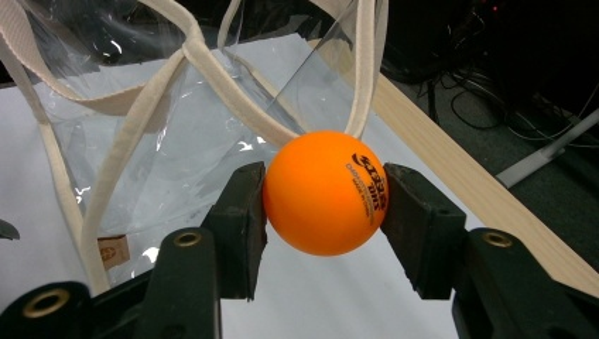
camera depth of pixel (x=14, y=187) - 27.1 cm
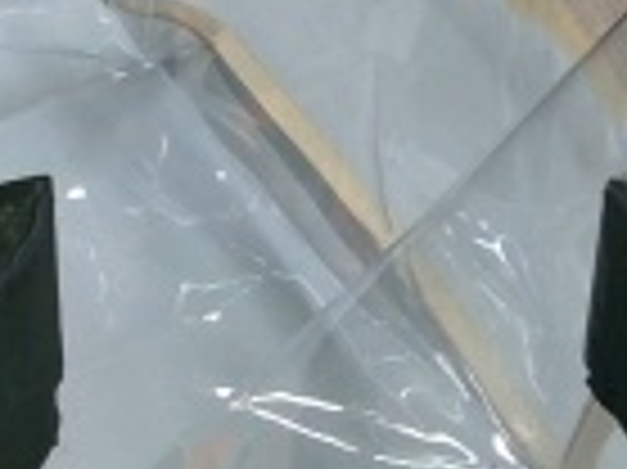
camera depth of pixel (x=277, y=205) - 33.8 cm
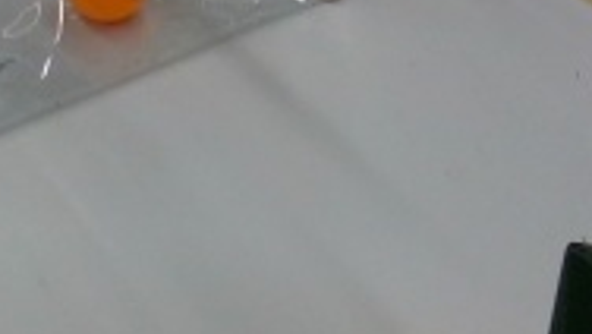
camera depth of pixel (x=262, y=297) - 22.7 cm
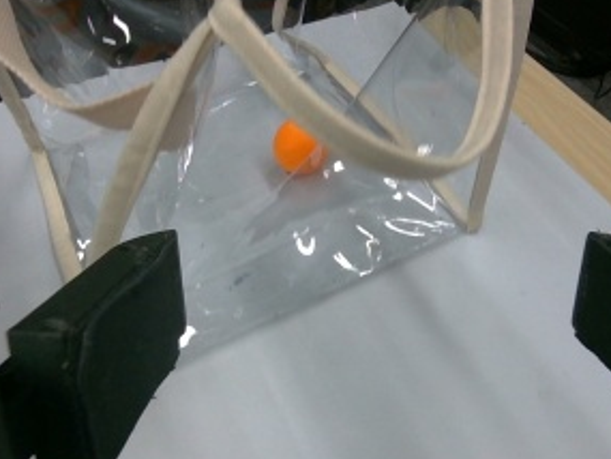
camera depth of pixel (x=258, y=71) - 12.8 cm
